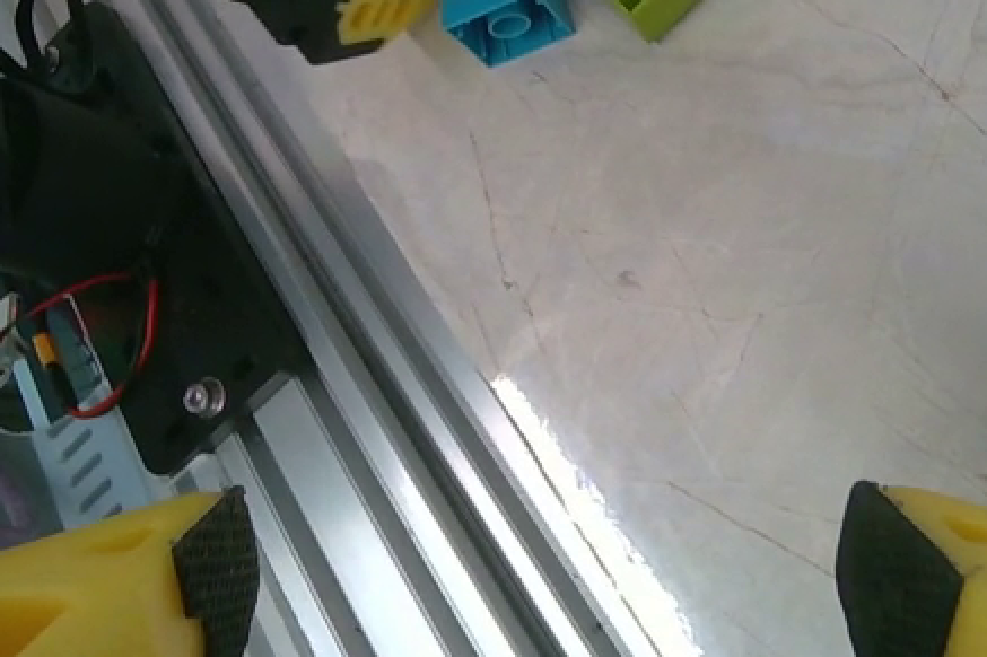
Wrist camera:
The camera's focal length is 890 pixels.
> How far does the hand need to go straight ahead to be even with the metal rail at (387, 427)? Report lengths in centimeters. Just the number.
14.8
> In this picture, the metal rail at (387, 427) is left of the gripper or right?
left
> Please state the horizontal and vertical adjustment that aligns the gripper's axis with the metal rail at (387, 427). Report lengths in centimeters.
left 4.7, down 11.2
